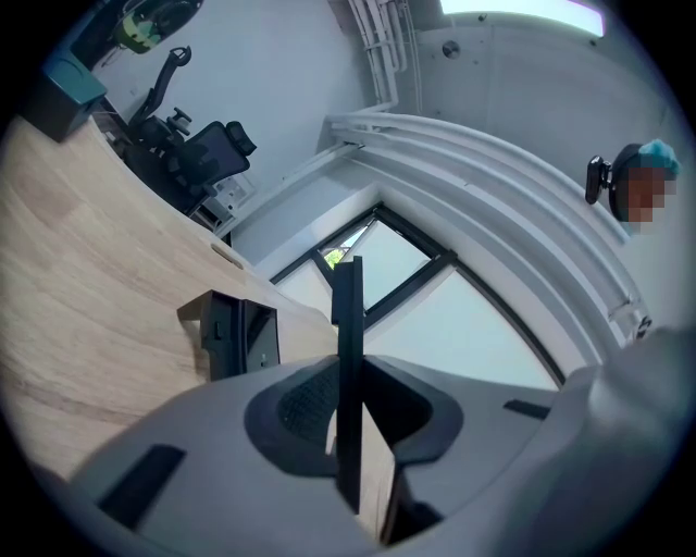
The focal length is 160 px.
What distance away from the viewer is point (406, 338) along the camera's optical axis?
1.08 meters

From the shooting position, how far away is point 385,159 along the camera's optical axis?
1421 millimetres

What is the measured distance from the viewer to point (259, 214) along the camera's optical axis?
5.893 ft

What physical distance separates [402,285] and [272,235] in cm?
126.1

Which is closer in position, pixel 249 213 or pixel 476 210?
pixel 476 210

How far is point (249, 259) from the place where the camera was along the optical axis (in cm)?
141.3

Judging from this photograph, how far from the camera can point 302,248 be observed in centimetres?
151.0

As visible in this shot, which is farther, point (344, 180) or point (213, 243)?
point (344, 180)

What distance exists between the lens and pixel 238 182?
1.49 m

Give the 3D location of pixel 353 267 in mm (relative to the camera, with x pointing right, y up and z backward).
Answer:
(4, 6, -116)

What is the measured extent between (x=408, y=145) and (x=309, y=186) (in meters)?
1.16

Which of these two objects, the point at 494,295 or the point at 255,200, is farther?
the point at 255,200

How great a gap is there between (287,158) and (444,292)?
2.23m

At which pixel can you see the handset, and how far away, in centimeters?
(348, 349), 10.0 centimeters

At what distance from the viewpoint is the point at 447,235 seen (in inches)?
43.20

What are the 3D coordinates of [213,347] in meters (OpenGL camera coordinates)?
(-0.141, -0.076, -0.137)

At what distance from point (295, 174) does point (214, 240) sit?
155.0cm

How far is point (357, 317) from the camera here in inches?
4.17
